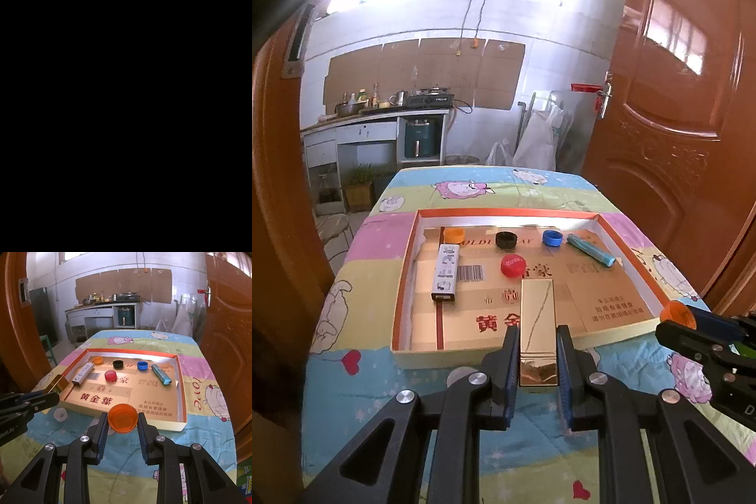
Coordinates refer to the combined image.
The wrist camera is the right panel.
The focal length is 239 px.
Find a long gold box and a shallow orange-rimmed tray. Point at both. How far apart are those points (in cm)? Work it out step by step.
Long gold box: pixel (538, 313), depth ~ 11.9 cm
Shallow orange-rimmed tray: pixel (502, 212), depth ~ 35.0 cm
Gap across the image ~ 12.3 cm
Depth gap = 35.0 - 11.9 = 23.1 cm
Distance = sqrt(gap across the image**2 + depth gap**2) = sqrt(12.3**2 + 23.1**2) = 26.2 cm
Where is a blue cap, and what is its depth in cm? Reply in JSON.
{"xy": [552, 238], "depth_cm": 35.9}
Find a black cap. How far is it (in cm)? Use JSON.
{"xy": [506, 239], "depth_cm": 33.3}
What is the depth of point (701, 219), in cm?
54.8
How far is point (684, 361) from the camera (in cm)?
23.0
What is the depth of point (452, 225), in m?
0.334
